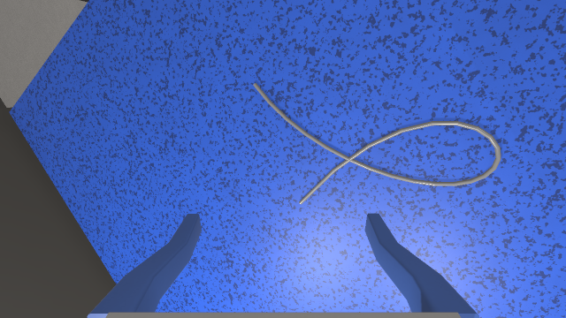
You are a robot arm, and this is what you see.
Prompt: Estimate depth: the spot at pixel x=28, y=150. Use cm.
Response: 67.8

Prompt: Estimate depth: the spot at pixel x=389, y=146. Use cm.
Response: 39.3

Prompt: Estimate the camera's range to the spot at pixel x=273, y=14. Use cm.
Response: 40.7

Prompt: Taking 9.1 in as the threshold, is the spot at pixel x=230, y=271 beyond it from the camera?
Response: Yes.

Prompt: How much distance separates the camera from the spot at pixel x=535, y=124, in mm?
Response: 330

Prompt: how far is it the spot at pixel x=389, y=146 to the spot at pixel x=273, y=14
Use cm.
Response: 23.8

